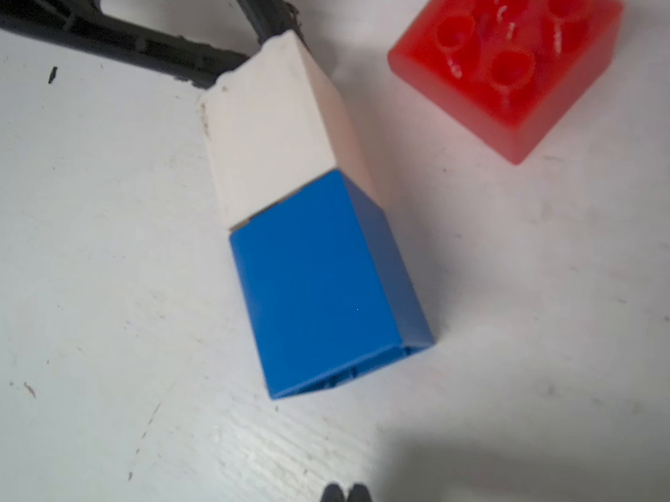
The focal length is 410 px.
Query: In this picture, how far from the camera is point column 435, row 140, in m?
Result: It's roughly 0.116m from the lens.
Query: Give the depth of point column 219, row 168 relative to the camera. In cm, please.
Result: Roughly 11.3cm.
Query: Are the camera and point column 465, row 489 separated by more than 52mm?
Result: yes
